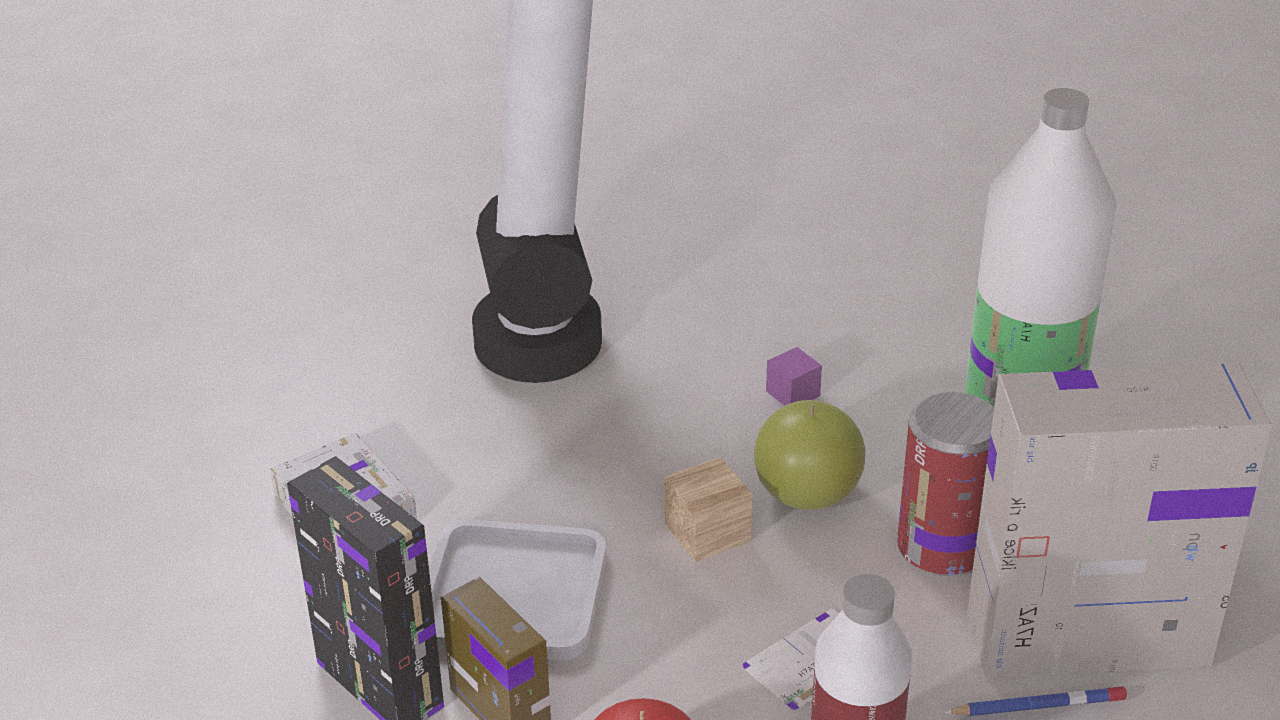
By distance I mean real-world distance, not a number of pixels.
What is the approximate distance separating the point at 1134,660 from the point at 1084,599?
7.3 centimetres

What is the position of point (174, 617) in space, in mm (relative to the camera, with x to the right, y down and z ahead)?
(-327, 181, 1308)

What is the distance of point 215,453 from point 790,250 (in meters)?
0.541

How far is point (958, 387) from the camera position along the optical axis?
4.937 feet

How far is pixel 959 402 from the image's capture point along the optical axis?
129.5 cm

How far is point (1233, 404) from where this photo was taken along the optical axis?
3.759ft

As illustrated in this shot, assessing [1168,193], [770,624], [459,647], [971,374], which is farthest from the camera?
[1168,193]

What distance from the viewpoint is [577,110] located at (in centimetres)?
140.3

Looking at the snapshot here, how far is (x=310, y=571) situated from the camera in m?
1.207

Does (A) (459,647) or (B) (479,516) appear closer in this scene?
(A) (459,647)

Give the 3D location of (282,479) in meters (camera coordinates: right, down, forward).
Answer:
(-0.266, 0.089, 1.382)

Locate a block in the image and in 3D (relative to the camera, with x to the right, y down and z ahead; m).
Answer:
(708, 509), at (0.049, 0.106, 1.322)

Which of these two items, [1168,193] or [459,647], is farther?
[1168,193]

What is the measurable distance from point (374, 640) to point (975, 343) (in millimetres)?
493

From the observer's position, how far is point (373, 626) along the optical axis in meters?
1.168

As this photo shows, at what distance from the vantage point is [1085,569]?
1.195m

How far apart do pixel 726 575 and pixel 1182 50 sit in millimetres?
934

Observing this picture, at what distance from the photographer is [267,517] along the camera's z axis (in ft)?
4.561
